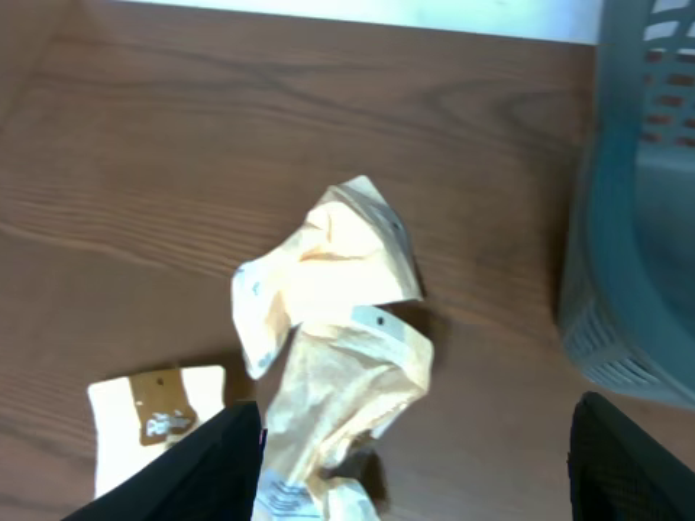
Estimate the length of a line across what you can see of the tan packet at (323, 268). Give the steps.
True size ≈ 17.8 cm
Edges: (233, 312), (404, 229)
Apparent size = √((404 - 233)² + (312 - 229)²) = 190 px
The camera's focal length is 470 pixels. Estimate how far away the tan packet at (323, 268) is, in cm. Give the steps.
Distance from the camera = focal length × true size / apparent size = 470 × 17.8 / 190 = 44.0 cm
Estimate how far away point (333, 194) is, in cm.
45.8
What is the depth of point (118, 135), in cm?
55.9
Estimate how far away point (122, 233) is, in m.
0.512
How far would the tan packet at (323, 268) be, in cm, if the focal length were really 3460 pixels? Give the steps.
Distance from the camera = focal length × true size / apparent size = 3460 × 17.8 / 190 = 324.1 cm
